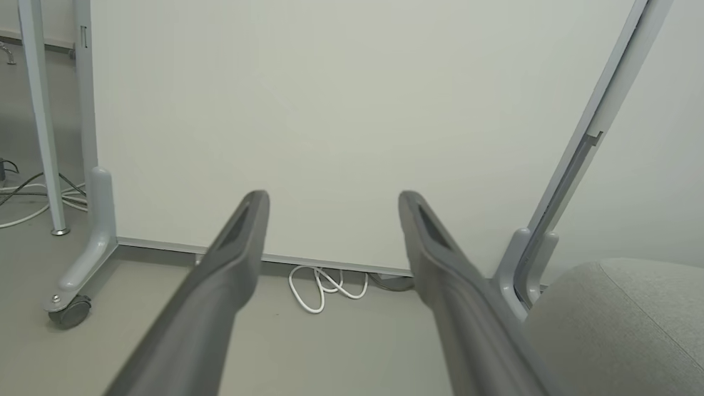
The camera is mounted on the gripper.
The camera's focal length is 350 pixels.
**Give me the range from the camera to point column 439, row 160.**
Maybe 29.8 inches.

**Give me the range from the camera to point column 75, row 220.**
Maybe 35.8 inches.

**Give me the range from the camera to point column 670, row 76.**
Maybe 27.7 inches.

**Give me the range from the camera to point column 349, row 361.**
Maybe 28.5 inches.

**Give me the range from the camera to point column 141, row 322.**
Maybe 27.2 inches.

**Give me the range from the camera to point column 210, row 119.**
Maybe 26.3 inches.

